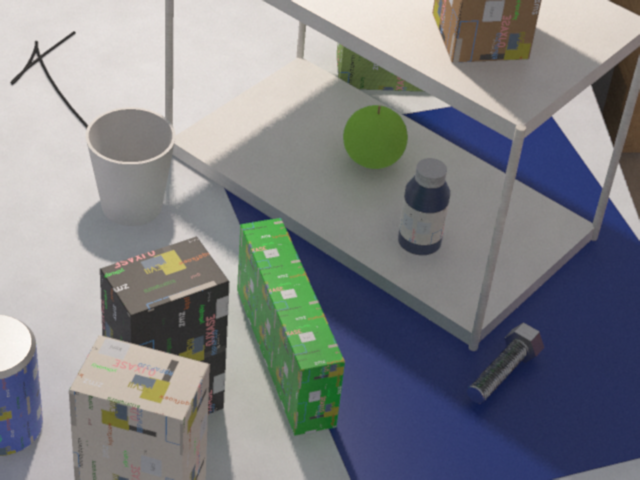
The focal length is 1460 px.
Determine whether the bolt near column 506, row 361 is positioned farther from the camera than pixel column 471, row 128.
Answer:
no
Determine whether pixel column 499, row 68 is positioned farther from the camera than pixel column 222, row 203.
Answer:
no
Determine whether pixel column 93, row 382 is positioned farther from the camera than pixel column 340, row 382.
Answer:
no
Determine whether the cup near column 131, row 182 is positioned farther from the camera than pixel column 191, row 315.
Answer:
yes
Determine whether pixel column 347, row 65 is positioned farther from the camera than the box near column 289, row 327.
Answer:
yes
